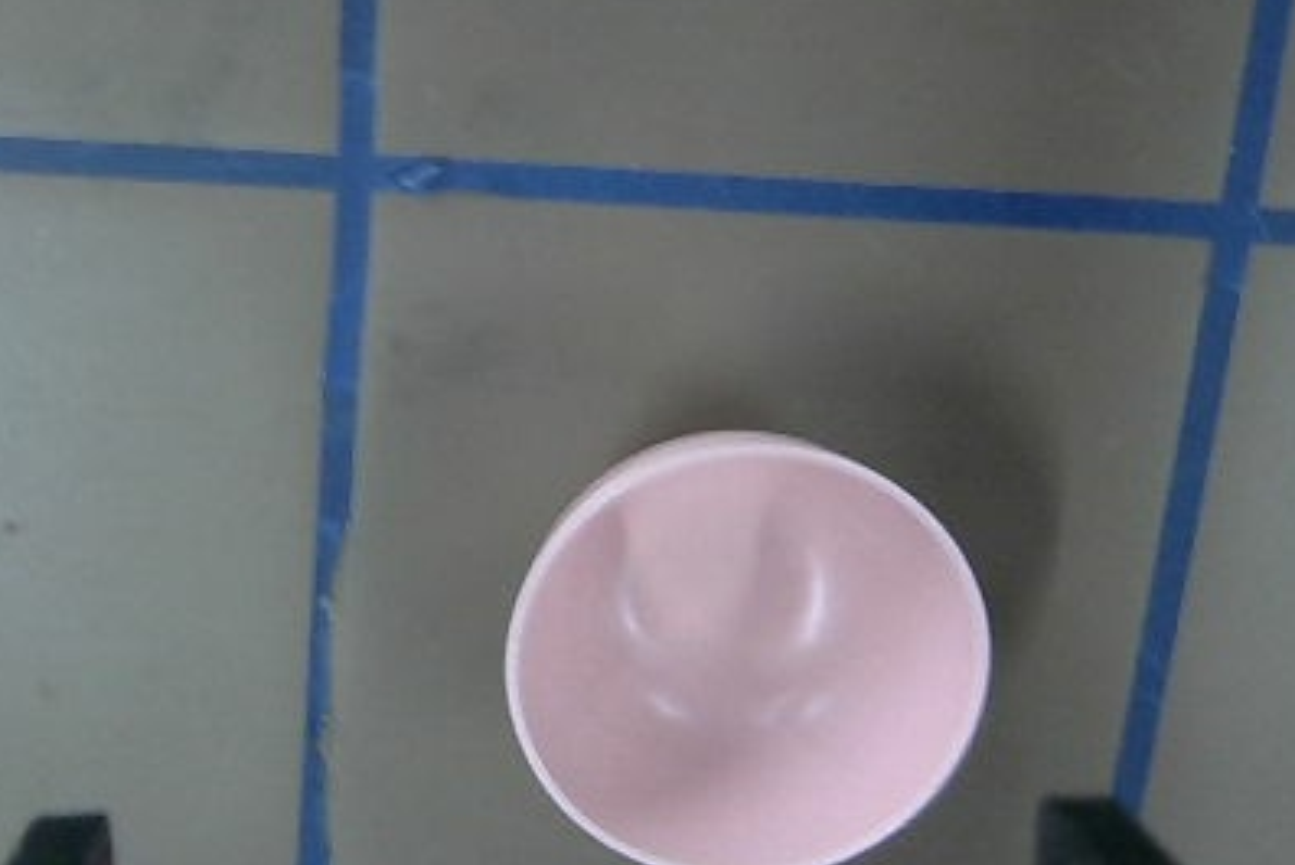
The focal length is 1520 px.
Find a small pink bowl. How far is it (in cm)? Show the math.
Location: (748, 651)
Edges: (647, 862), (846, 462)
Apparent size = √((846 − 647)² + (862 − 462)²) = 447 px
True size ≈ 11.5 cm
Distance = focal length × true size ÷ apparent size = 1520 × 11.5 ÷ 447 = 39.1 cm
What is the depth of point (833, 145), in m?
0.40
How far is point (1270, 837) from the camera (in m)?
0.44
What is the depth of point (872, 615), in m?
0.41
